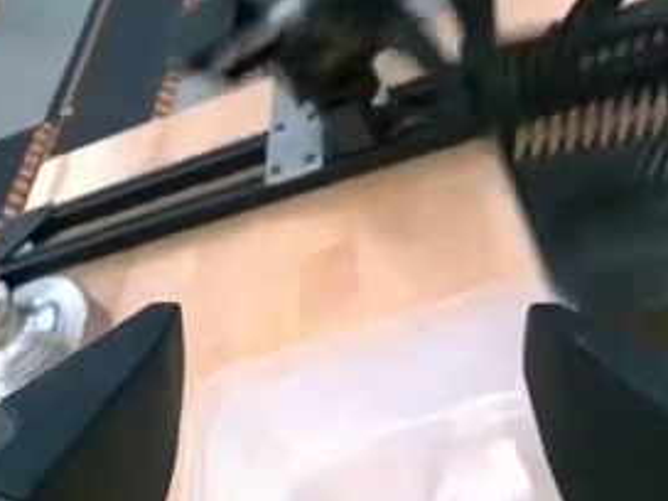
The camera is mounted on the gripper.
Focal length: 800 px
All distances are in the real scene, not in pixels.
distance from the spot at (128,106) to the spot at (320,278) - 230 centimeters.
the spot at (99,195) depth (from camera) - 74 centimeters.
the spot at (1,244) distance from the spot at (99,195) - 11 centimeters.
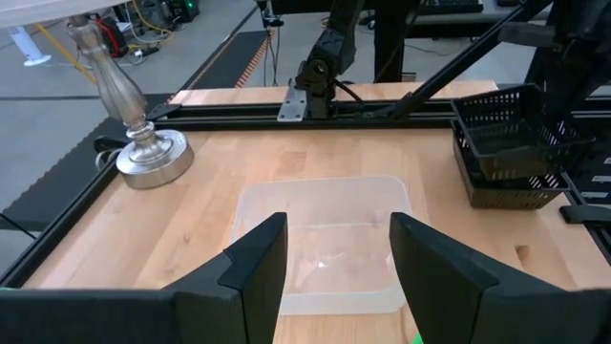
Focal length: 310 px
distance from the spot at (561,102) to the spot at (355,279) - 32 centimeters.
the spot at (355,279) depth (from camera) - 37 centimeters.
the spot at (63,170) distance from the spot at (242,252) - 257 centimeters.
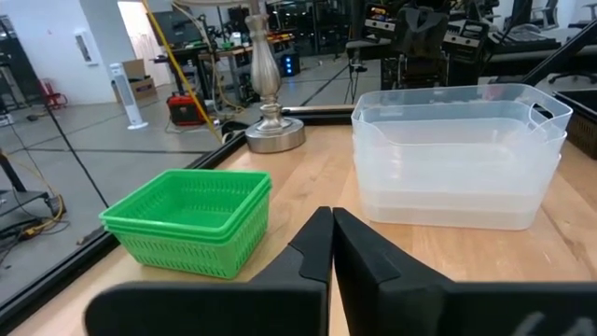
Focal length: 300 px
distance from the spot at (17,57) to the spot at (104,117) - 142 centimeters.
the spot at (34,202) depth (from camera) - 259 centimeters.
the spot at (34,202) distance from the spot at (284,43) - 413 centimeters.
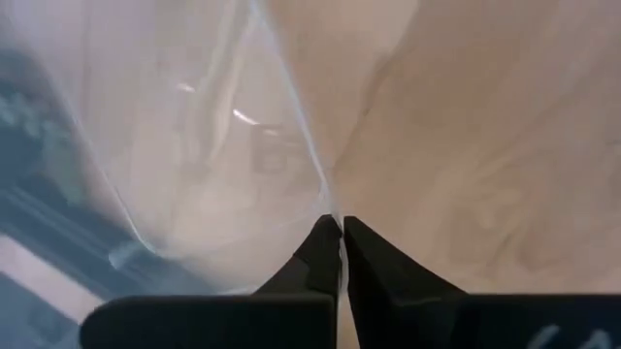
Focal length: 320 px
distance from the spot at (512,214) to the spot at (246,126) - 16 centimeters.
the spot at (246,126) depth (from camera) - 19 centimeters.
the spot at (24,115) distance from the spot at (515,237) - 35 centimeters.
